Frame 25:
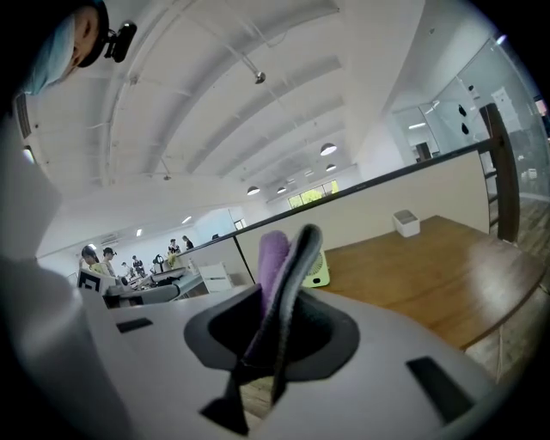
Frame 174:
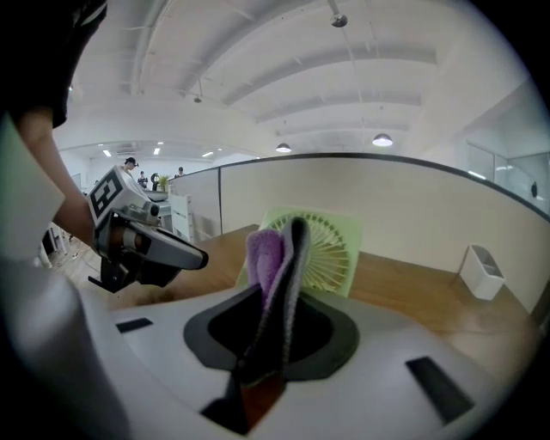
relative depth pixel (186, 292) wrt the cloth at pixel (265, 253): 76 millimetres
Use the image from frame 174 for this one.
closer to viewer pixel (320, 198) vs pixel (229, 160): Pixel (320, 198)
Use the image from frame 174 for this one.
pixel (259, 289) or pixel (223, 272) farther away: Pixel (223, 272)
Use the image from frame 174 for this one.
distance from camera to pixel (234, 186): 597 millimetres
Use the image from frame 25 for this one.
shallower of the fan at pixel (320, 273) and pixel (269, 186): The fan at pixel (320, 273)
